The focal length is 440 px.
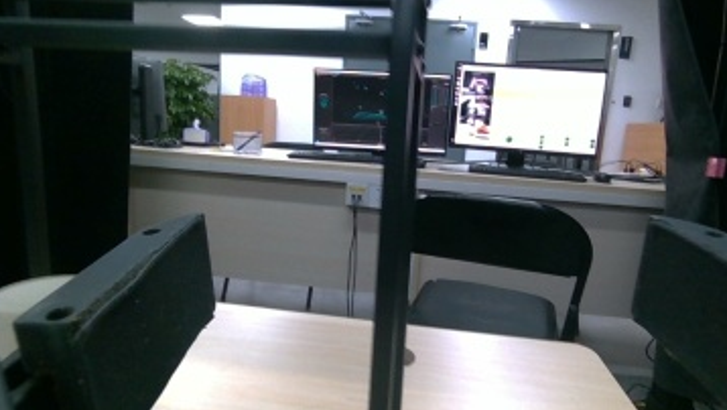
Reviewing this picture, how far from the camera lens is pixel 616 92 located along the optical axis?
4083 millimetres

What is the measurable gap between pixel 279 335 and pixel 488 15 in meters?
4.259

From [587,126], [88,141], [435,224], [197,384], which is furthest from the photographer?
[587,126]

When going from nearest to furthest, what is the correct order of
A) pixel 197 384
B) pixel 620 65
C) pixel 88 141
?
pixel 197 384
pixel 88 141
pixel 620 65

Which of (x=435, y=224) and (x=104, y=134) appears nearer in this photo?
(x=435, y=224)

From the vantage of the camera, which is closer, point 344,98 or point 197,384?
point 197,384

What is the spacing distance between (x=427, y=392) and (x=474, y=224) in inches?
23.40

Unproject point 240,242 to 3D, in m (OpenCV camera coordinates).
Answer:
(-0.477, 0.146, 1.752)

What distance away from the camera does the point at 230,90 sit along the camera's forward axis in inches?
170.22

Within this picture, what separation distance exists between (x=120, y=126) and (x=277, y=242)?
0.659 metres

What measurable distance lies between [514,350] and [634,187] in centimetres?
127.3

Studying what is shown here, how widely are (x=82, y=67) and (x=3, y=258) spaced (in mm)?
644

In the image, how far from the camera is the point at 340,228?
168.0 centimetres

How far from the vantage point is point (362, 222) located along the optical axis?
166.3 centimetres

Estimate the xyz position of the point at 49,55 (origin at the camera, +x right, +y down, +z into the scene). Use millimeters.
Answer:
(-924, -441, 1335)

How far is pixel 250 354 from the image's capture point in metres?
0.485

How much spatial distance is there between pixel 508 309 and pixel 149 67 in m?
1.944

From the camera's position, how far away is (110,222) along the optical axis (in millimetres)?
1459

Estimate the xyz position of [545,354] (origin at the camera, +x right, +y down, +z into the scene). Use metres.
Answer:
(0.214, 0.176, 0.515)

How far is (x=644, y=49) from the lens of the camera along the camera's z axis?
3.982 meters

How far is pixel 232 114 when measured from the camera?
3961 mm

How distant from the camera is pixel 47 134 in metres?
1.376

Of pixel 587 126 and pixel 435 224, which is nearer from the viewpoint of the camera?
pixel 435 224
